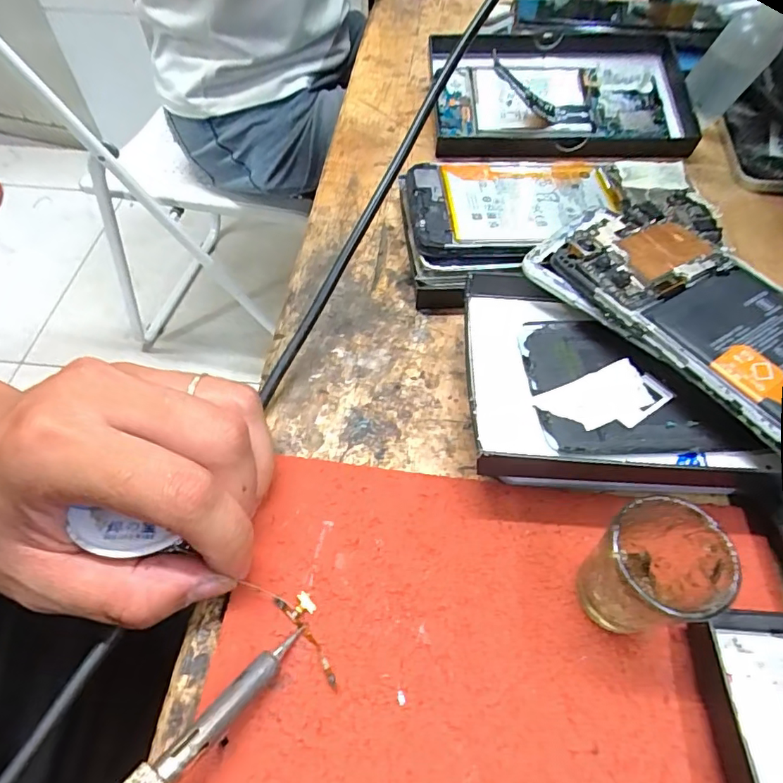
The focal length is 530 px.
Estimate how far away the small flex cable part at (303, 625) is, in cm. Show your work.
Edges: (275, 598), (336, 688)
Physical size ≈ 3.8 cm
Size in the image = √((336 - 275)² + (688 - 598)²) = 109 px
Depth = focal length · physical size / size in the image = 530 · 3.8 / 109 = 18.5 cm
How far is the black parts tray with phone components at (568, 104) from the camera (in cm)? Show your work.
Edges: (434, 117), (696, 117)
Physical size ≈ 17.8 cm
Size in the image = 696 - 434 = 262 px
Depth = focal length · physical size / size in the image = 530 · 17.8 / 262 = 36.0 cm
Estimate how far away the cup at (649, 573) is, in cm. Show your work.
Edges: (577, 572), (741, 571)
Physical size ≈ 5.4 cm
Size in the image = √((741 - 577)² + (572 - 571)²) = 164 px
Depth = focal length · physical size / size in the image = 530 · 5.4 / 164 = 17.5 cm
